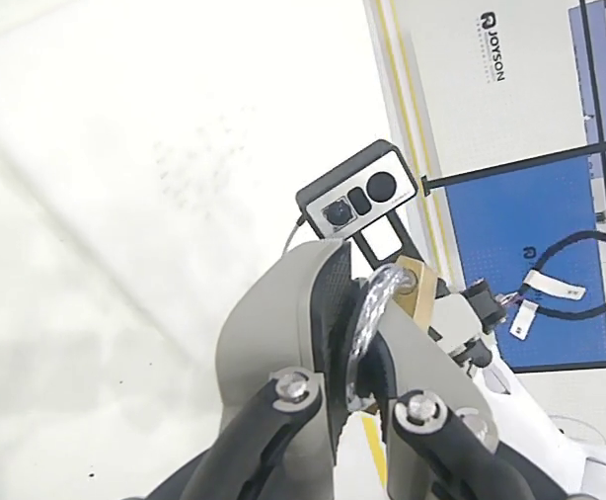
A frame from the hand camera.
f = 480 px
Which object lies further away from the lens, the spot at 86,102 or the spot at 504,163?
Of the spot at 86,102 and the spot at 504,163, the one sitting further away is the spot at 504,163.
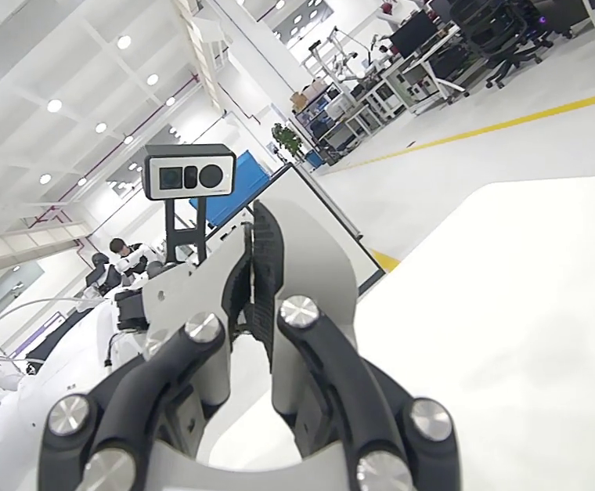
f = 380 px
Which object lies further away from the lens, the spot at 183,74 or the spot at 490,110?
Of the spot at 183,74 and the spot at 490,110, the one sitting further away is the spot at 183,74.
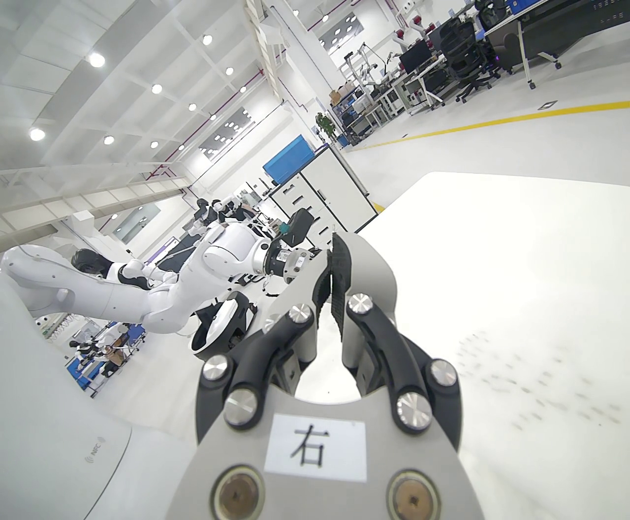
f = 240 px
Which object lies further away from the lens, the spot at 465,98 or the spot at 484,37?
Of the spot at 465,98 and the spot at 484,37, the one sitting further away is the spot at 465,98.
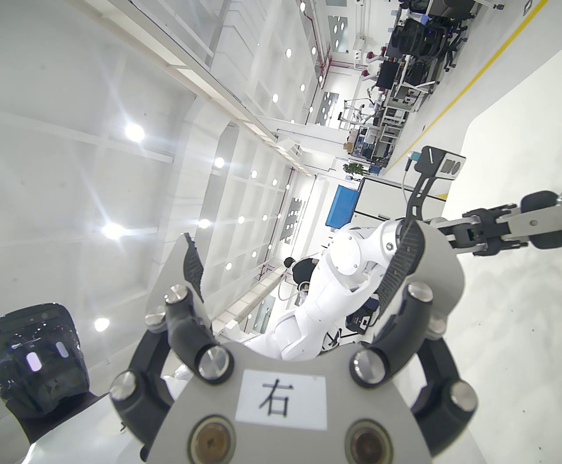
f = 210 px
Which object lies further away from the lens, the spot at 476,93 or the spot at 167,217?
Of the spot at 476,93 and the spot at 167,217, the one sitting further away is the spot at 167,217.
